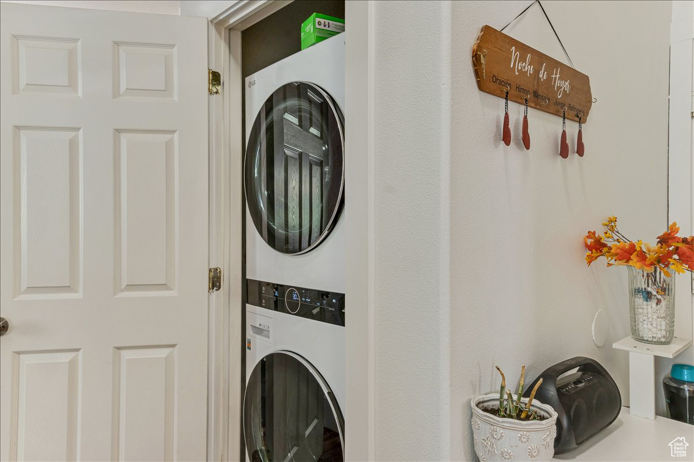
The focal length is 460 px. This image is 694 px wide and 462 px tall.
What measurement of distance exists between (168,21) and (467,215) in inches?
51.6

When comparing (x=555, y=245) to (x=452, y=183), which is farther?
(x=555, y=245)

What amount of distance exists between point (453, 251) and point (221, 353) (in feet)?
3.79

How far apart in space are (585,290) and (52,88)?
1.83 metres

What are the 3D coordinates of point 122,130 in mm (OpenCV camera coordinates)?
(-777, -349, 1580)

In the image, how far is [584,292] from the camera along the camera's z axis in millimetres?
1335

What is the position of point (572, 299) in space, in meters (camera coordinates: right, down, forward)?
(0.63, 0.19, 1.28)

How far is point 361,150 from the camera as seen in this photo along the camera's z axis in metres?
1.00

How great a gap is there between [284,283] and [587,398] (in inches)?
35.6

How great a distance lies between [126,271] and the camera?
5.22 ft

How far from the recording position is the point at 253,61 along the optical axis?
175 cm

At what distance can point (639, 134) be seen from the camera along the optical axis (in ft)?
5.13

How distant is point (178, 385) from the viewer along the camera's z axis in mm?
1623

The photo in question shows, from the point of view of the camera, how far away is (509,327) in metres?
1.04

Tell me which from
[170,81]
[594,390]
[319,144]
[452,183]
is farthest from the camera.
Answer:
[170,81]

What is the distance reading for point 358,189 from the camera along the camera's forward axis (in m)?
1.01

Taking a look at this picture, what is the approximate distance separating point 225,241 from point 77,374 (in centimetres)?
66

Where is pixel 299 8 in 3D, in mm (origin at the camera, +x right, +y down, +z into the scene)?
(-171, -800, 1640)

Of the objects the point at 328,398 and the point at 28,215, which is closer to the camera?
the point at 328,398

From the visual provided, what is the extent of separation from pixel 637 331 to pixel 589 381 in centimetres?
38

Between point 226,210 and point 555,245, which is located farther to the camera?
point 226,210

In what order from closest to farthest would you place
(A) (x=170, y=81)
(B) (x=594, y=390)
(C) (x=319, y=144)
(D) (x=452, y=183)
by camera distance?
(D) (x=452, y=183) < (B) (x=594, y=390) < (C) (x=319, y=144) < (A) (x=170, y=81)

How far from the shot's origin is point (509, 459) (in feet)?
2.73
